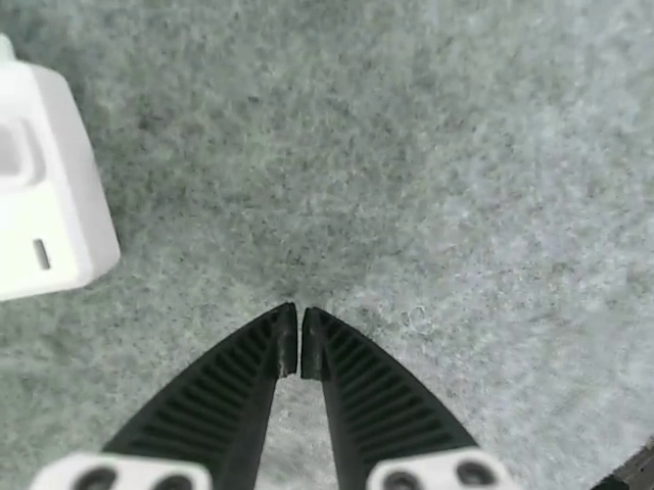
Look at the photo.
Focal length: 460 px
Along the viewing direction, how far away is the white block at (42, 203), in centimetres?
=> 11.6 centimetres
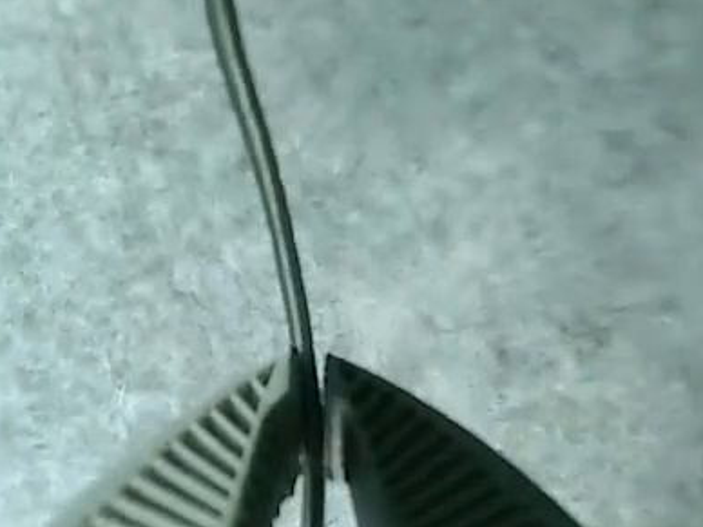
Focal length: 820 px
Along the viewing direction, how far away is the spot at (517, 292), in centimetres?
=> 16.7 centimetres
